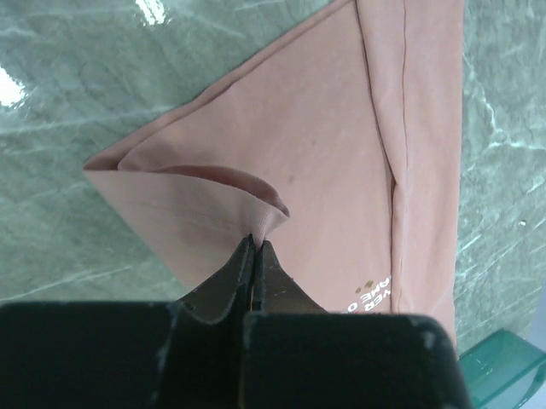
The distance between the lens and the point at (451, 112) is two hundred eighty-seven millimetres.
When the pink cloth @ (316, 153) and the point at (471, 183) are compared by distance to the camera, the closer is the pink cloth @ (316, 153).
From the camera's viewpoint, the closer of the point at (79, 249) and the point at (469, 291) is the point at (79, 249).
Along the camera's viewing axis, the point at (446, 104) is two hundred eighty-two millimetres out.
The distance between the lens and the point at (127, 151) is one hundred ninety-six millimetres.
